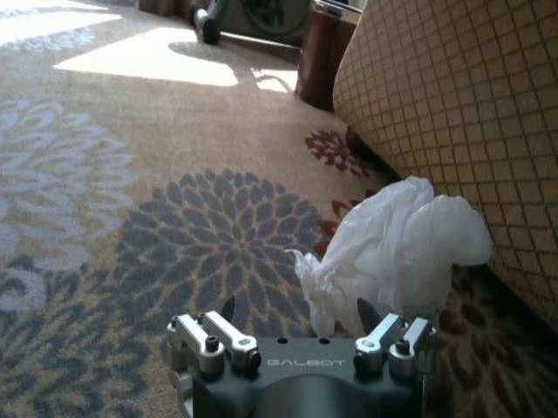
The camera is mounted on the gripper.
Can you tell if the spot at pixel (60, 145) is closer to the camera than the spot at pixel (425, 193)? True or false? false
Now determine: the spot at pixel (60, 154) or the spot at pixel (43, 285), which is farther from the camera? the spot at pixel (60, 154)
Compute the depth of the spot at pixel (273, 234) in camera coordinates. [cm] approx. 49.7 centimetres
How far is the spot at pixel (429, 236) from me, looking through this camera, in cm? approx. 29.5 centimetres
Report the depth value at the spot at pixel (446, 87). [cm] approx. 52.5 centimetres
